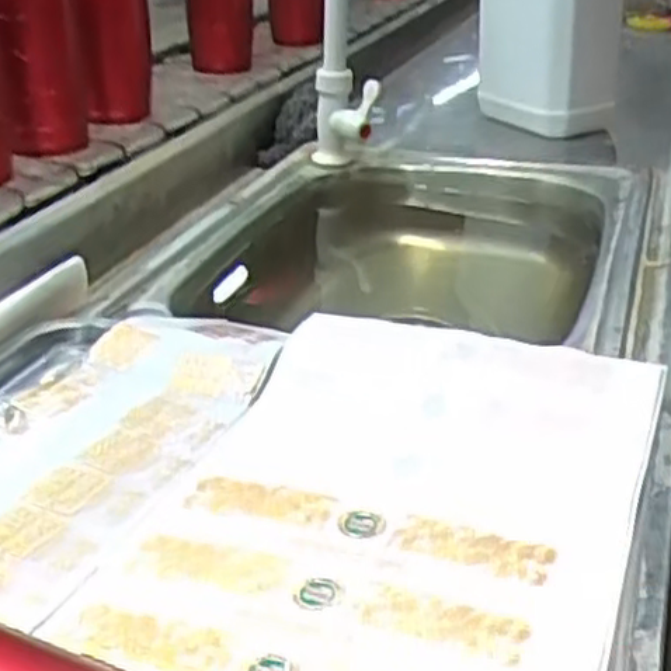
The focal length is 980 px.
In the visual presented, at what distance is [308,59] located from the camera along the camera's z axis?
4.314ft

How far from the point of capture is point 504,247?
86.7 centimetres

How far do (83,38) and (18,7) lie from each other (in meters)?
0.135

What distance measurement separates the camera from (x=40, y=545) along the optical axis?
1.439ft

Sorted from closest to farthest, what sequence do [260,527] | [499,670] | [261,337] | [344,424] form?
[499,670] < [260,527] < [344,424] < [261,337]

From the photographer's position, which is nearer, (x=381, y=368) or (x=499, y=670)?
(x=499, y=670)

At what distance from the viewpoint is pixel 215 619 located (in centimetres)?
39.3

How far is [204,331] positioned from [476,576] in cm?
27.0

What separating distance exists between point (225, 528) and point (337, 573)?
0.066 m

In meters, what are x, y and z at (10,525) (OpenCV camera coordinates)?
(-0.148, 0.087, 0.449)

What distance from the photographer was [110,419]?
1.765ft

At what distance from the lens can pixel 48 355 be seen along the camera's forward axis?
594mm

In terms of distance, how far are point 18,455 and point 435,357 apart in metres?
0.228

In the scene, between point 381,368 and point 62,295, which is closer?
point 381,368

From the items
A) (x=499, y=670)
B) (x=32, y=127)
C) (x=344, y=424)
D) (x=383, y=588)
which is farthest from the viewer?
(x=32, y=127)

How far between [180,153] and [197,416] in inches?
15.40

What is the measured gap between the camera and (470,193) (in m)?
0.972

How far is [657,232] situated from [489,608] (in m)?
0.470

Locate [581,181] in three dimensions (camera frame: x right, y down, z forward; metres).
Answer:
(0.233, -0.145, 0.916)

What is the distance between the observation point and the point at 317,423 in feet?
1.664

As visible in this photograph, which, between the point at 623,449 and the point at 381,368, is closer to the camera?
the point at 623,449

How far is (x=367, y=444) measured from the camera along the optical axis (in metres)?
0.489

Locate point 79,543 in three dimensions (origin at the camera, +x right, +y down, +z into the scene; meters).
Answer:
(-0.114, 0.093, 0.440)
